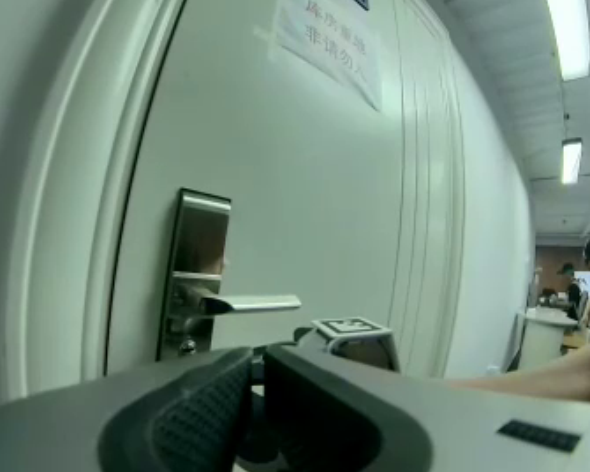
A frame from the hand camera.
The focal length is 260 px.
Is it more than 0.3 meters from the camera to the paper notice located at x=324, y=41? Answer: Yes.
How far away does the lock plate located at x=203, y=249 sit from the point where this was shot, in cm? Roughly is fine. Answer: 32 centimeters.
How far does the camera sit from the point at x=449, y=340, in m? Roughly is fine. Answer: 0.84 meters.
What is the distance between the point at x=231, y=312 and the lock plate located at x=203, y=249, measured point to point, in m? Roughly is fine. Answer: 0.09 meters.
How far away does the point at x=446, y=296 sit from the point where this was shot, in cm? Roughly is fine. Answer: 85 centimeters.
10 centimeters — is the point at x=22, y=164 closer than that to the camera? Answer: No.
